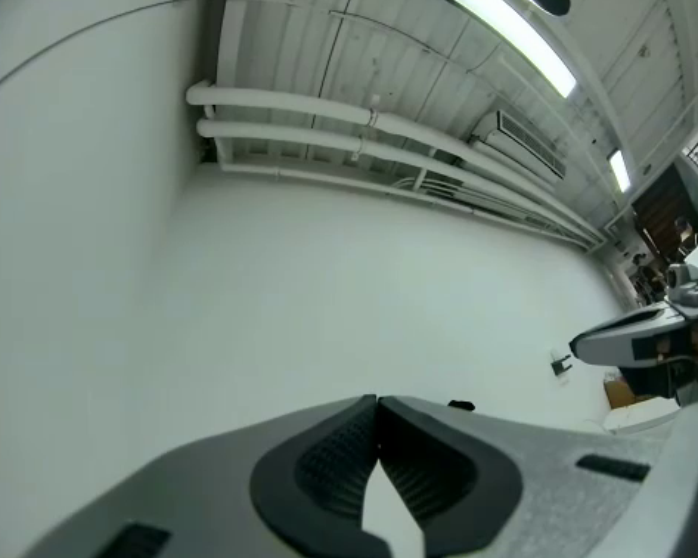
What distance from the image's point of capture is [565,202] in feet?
7.845

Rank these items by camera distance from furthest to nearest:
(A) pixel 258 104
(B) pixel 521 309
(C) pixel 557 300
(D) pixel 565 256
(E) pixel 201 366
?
(D) pixel 565 256
(C) pixel 557 300
(B) pixel 521 309
(A) pixel 258 104
(E) pixel 201 366

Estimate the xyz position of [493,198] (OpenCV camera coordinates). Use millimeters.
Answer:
(1442, -841, 1923)

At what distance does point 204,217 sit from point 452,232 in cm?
169.6

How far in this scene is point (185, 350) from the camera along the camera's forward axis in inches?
27.88

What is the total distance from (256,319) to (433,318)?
835 millimetres

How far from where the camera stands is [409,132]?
4.038 ft

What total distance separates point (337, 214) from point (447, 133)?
1.277 m

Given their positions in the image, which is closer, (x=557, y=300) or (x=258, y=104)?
(x=258, y=104)

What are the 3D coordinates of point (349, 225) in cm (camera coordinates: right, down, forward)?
(-0.3, -32.8, 134.3)

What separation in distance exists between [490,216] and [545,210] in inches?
36.33

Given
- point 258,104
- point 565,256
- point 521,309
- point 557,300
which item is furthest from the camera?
point 565,256

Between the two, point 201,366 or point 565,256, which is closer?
point 201,366

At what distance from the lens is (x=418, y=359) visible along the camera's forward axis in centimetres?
92.1

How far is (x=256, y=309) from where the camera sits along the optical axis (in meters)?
0.881

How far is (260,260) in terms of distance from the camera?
1027 mm

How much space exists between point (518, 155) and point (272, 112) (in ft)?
6.749

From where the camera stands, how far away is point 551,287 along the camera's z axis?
170.8 centimetres

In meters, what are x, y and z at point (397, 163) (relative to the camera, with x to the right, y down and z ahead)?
(0.421, -1.057, 1.871)

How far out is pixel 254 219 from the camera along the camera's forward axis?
3.864 ft

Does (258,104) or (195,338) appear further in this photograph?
(258,104)

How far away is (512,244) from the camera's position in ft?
6.351

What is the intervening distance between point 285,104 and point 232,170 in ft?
1.741
